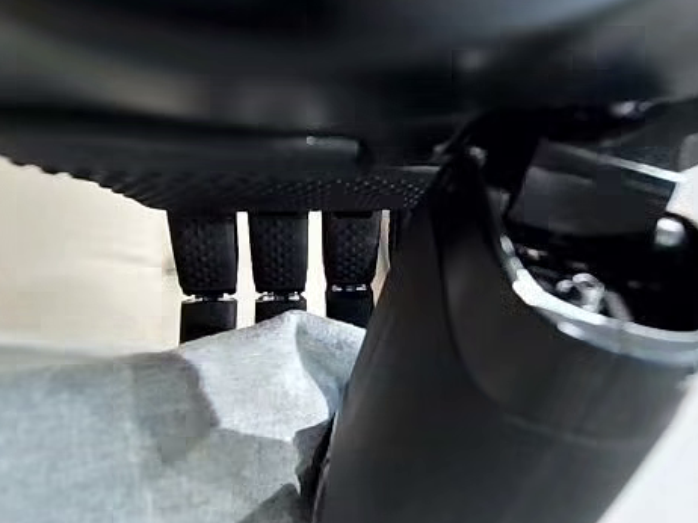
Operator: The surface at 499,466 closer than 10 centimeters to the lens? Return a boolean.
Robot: true
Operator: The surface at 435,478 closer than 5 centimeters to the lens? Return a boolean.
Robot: false
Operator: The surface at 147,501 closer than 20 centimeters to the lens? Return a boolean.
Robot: true
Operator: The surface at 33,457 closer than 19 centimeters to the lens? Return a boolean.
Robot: true
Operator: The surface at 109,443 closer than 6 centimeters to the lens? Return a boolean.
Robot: false
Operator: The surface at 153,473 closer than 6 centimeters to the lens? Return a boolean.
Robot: false
